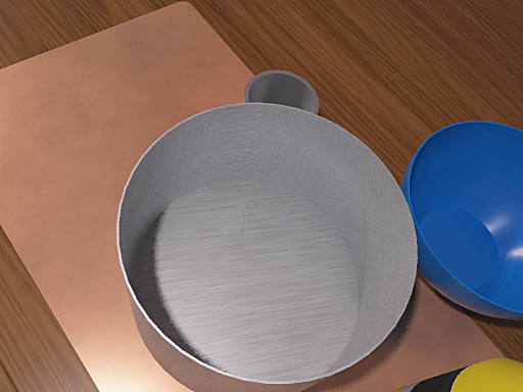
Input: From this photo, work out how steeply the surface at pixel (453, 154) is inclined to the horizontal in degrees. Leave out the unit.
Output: 64
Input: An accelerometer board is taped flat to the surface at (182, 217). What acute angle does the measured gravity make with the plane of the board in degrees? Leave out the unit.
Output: 90
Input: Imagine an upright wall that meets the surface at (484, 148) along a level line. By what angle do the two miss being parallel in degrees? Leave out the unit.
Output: 18
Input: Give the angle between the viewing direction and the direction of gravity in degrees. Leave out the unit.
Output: 29
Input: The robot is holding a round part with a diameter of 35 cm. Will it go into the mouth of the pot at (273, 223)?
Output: Nope
